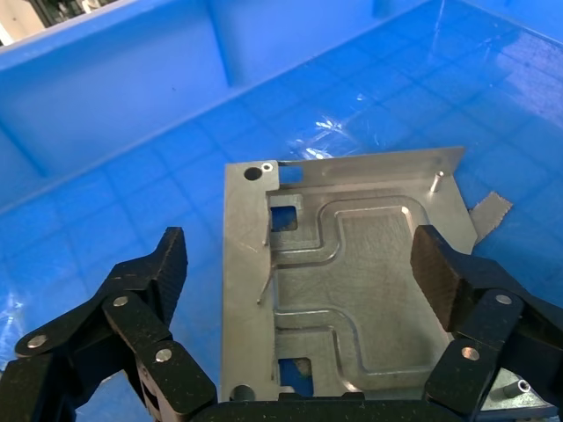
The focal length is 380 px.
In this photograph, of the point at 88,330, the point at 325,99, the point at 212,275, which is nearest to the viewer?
the point at 88,330

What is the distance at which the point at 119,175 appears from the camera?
0.970 feet

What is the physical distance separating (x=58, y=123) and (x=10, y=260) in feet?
0.334

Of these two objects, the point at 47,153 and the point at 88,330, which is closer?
the point at 88,330

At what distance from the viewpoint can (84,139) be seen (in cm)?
28.5

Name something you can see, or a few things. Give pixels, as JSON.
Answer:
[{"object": "plate", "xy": [338, 272]}]

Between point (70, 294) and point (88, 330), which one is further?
point (70, 294)

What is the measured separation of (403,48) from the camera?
0.361 m

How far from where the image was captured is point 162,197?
27.9 centimetres

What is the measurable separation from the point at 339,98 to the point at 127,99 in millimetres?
170

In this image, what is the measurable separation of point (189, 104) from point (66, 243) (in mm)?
143

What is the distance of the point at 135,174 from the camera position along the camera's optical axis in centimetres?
29.4

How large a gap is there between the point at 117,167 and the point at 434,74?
0.915 feet

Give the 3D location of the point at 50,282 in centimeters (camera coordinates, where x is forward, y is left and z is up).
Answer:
(24.5, 15.2, -4.7)

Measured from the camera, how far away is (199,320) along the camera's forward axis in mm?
223

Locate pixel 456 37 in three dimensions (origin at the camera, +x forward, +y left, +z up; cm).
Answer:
(36.7, -16.5, 16.5)

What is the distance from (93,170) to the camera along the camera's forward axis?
0.987 ft

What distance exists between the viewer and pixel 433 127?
0.980ft
